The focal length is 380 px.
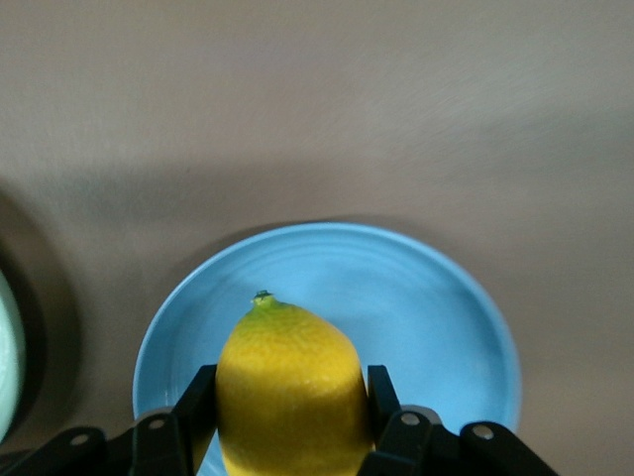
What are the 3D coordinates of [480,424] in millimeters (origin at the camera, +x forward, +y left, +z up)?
(106, -45, -52)

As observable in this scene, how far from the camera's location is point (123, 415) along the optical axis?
22.0 centimetres

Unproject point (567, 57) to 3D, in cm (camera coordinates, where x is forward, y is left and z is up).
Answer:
(18.6, -12.2, 9.0)

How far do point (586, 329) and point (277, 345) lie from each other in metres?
0.18

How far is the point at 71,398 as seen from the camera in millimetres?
219

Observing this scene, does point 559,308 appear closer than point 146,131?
No

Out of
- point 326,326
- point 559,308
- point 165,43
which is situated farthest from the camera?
point 559,308

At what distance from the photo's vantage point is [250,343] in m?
0.15

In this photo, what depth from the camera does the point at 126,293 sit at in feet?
0.68

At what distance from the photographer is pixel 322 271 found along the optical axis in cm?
19.6

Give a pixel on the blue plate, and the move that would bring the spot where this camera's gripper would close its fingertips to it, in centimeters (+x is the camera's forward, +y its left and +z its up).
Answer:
(416,288), offset (3.2, -6.0, 3.5)

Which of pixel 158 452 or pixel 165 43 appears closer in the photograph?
pixel 158 452

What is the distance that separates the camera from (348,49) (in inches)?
7.25

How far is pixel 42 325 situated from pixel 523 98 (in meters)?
0.28

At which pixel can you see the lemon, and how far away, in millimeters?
(289,382), 136 millimeters

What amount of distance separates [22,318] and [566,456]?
0.33m

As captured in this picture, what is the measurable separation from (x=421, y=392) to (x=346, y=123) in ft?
0.49

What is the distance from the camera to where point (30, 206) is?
0.20m

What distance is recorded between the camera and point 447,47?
0.18 metres
